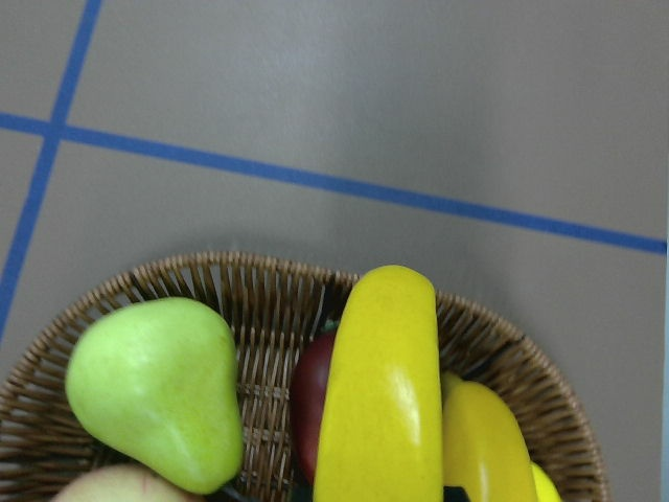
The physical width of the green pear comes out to 7 cm.
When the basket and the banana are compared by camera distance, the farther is the basket.
